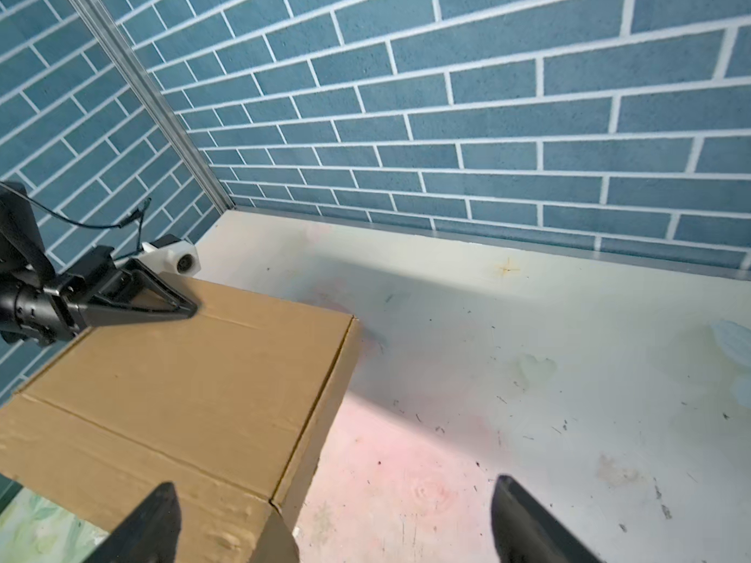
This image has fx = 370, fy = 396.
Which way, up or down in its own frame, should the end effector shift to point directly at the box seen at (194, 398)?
Move the gripper down.

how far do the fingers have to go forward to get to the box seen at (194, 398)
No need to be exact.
Roughly 13cm.

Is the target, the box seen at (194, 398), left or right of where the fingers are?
Left for the box seen at (194, 398).

